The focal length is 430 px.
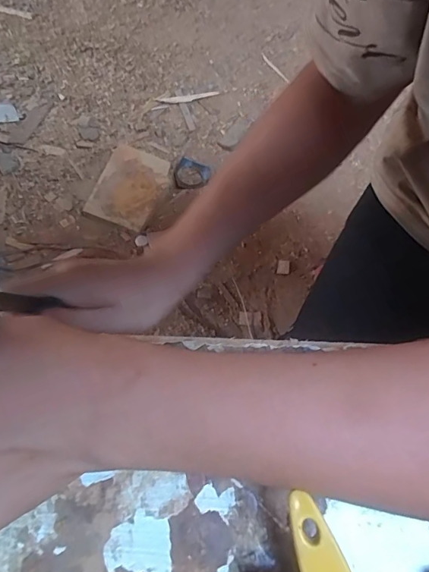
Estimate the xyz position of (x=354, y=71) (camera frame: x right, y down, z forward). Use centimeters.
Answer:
(10.6, -16.4, 32.7)

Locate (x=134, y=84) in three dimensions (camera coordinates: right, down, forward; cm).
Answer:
(-23.9, -59.9, 125.7)

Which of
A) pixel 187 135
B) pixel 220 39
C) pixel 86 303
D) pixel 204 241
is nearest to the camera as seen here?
pixel 86 303

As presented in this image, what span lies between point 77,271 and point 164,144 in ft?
3.105

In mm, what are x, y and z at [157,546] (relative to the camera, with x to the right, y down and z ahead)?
(-27, 122, 205)

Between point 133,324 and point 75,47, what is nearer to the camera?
point 133,324

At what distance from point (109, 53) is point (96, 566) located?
1409 millimetres

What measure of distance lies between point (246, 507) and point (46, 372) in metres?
0.114

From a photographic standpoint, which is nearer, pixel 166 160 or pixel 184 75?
pixel 166 160

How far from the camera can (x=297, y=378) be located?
0.176 meters

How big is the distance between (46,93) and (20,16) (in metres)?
0.355

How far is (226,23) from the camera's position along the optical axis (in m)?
1.374

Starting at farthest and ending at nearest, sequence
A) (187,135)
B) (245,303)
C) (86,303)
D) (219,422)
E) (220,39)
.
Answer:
(220,39) > (187,135) > (245,303) > (86,303) > (219,422)

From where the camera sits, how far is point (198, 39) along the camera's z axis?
1.337 metres

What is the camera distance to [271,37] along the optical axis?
1350 millimetres

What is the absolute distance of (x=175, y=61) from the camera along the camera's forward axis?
1293mm

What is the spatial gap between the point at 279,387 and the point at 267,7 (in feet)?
5.178

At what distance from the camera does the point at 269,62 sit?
131.1cm

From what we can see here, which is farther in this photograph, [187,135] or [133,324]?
[187,135]

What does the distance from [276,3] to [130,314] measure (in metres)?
1.472

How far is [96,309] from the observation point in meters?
0.316

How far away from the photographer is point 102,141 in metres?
1.173

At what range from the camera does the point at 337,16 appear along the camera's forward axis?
11.99 inches
